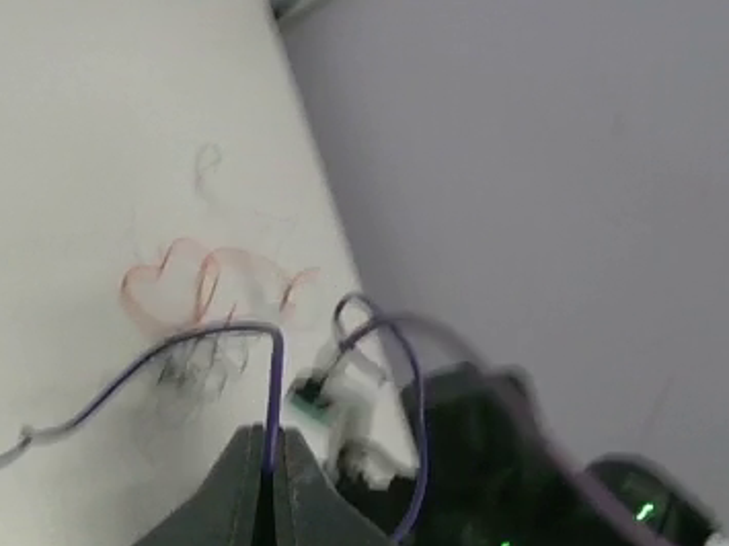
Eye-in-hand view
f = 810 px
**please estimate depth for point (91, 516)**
It's roughly 52.9 centimeters from the lens.

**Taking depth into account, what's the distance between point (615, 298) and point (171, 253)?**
It's about 42.3 centimeters.

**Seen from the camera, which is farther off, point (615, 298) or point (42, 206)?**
Point (615, 298) is the more distant one.

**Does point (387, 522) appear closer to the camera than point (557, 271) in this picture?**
yes

